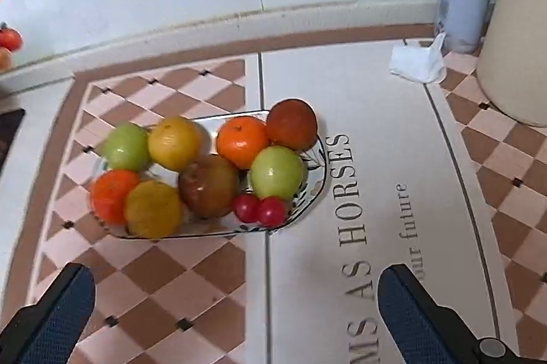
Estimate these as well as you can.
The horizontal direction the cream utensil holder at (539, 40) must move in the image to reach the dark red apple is left.
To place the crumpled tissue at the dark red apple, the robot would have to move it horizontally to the left in the image.
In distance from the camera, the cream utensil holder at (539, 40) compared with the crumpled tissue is closer.
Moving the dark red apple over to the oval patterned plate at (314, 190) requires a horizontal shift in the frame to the right.
